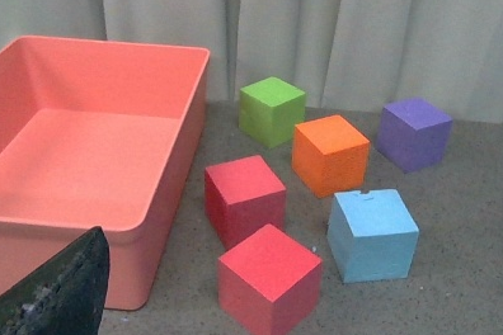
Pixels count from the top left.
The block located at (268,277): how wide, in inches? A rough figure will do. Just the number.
3
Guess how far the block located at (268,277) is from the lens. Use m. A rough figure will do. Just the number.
0.39
